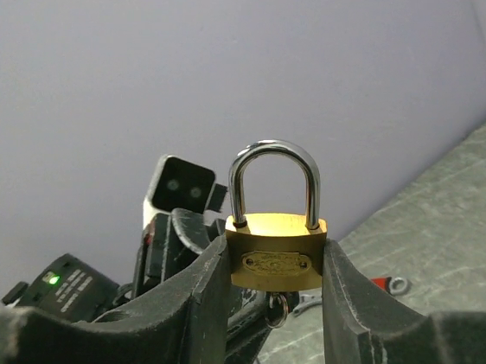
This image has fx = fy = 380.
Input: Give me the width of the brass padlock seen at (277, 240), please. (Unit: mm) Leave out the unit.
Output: 32
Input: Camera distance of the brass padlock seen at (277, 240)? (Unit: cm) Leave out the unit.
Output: 13.3
